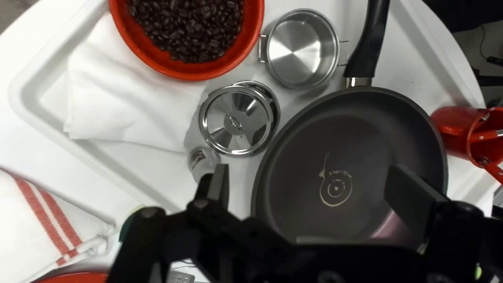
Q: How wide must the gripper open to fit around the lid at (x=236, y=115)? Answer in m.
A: My estimate is 0.099 m.
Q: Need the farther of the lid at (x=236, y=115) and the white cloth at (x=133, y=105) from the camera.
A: Looks like the lid.
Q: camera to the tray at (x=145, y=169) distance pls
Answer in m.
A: That's 0.381 m.
